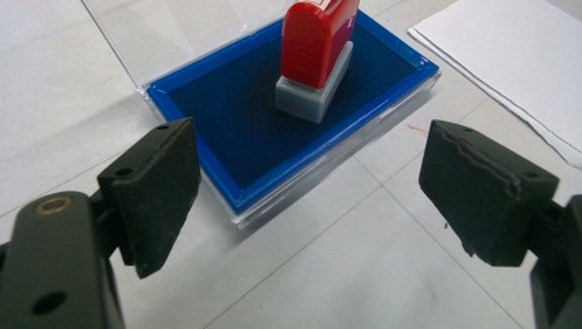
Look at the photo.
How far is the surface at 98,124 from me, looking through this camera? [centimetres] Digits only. 15.5
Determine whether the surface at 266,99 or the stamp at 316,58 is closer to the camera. stamp at 316,58
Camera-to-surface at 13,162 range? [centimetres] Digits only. 14.3
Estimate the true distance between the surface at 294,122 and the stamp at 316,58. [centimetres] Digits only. 3.6
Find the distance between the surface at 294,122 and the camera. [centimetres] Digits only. 14.3
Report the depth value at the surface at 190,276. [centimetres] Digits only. 12.2
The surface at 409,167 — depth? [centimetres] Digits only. 15.0
